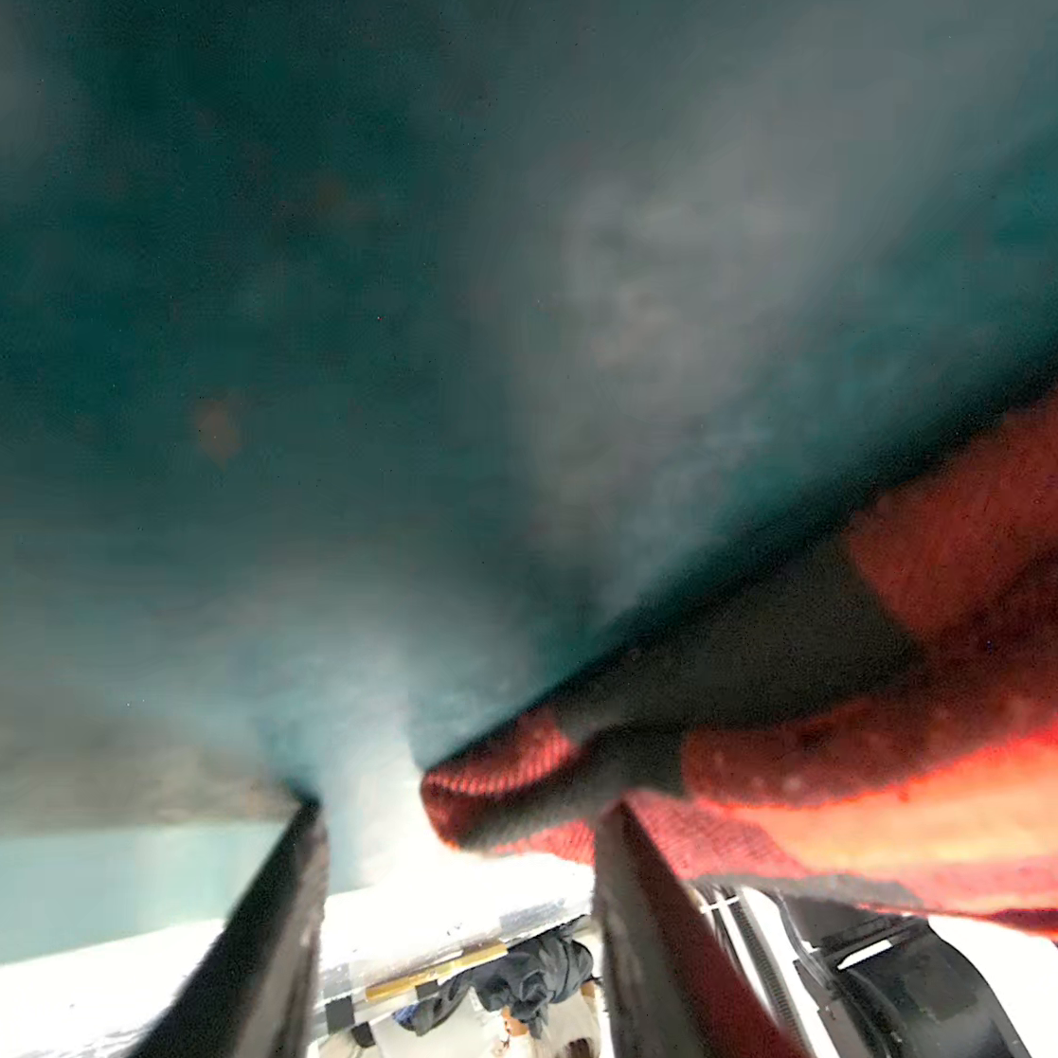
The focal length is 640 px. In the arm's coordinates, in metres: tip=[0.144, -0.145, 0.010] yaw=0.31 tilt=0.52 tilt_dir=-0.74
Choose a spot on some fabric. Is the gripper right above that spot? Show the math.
Fabric: at (1021, 770)
Going straight down, the gripper lands at: (451, 829)
Error right in the picture ≈ 0.050 m
Error up in the picture ≈ 0.045 m
Picture right, in the arm's axes = (cos(yaw), sin(yaw)) = (cos(0.31), sin(0.31)) = (0.952, 0.305)
Picture up, in the arm's axes = (-sin(yaw), cos(yaw)) = (-0.305, 0.952)
Move = error right · picture right + error up · picture up = 0.050 · (0.952, 0.305) + 0.045 · (-0.305, 0.952) = (0.034, 0.058) m
New position = tip + move = (0.144, -0.145) + (0.034, 0.058) = (0.178, -0.087) m
Distance to move = √(0.034² + 0.058²) = 0.067 m
Lined up (within 0.02 m)? 0.067 ≥ 0.02, so no
